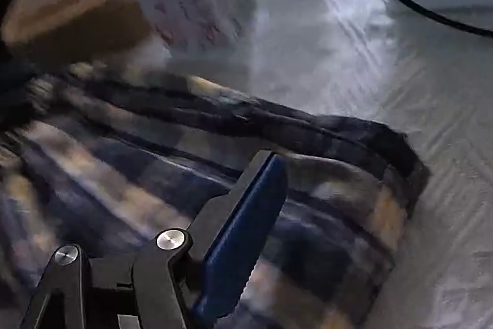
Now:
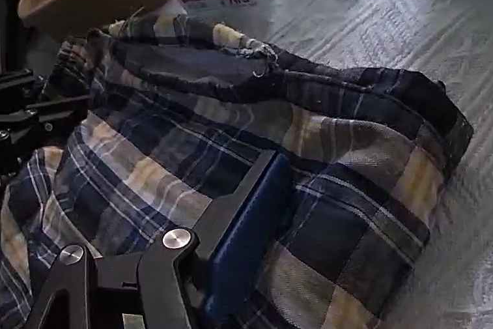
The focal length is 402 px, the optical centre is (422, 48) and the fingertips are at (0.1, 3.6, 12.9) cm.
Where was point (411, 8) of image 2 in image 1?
[378, 61]
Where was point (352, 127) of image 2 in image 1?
[327, 165]
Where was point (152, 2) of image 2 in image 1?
[134, 39]
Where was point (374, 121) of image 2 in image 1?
[347, 162]
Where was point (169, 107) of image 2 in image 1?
[150, 144]
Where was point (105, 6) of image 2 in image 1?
[89, 40]
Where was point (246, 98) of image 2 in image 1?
[229, 132]
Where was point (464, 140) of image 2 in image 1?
[422, 181]
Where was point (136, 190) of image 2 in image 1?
[119, 216]
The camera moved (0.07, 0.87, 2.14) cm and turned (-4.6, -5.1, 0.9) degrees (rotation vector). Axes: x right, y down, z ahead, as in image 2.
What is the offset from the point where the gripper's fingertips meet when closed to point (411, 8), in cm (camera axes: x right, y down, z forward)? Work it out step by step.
Same point in image 1: (378, 61)
Lens distortion: small
Corrected for the turn = (378, 61) rotated by (4.6, 5.1, -0.9) degrees = (414, 29)
Parallax in y = 29 − 8 = 21 px
Pixels from centre = 29 − 48 = -19 px
Depth = (focal length × move down − pixels from centre × move ahead) / parallax = (402 × 0.87 − (-19) × 2.14) / 21 = (349.74 − (-40.66)) / 21 = 390.4 / 21 = 18.6 cm
Right of the camera = (x − centre x) × depth / focal length = (411 − 422) × 18.6 / 402 = -0.5 cm
Down from the camera = (y − centre y) × depth / focal length = (8 − 48) × 18.6 / 402 = -1.9 cm
From the fingertips = (right, down, depth) − fingertips = (-0.5, -1.9, 18.6) − (0.1, 3.6, 12.9) = (-0.6, -5.5, 5.7) cm
If I closed now, would that point be between the fingertips? no
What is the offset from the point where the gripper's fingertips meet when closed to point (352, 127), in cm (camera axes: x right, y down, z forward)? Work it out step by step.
Same point in image 1: (327, 165)
Lens distortion: too large to triangulate
Depth by eye ≈ 11.4 cm
Right of the camera = (x − centre x) × depth / focal length = (352 − 422) × 11.4 / 402 = -2.0 cm
Down from the camera = (y − centre y) × depth / focal length = (127 − 48) × 11.4 / 402 = 2.2 cm
From the fingertips = (right, down, depth) − fingertips = (-2.0, 2.2, 11.4) − (0.1, 3.6, 12.9) = (-2.1, -1.4, -1.5) cm
If I closed now, would that point be between the fingertips? maybe
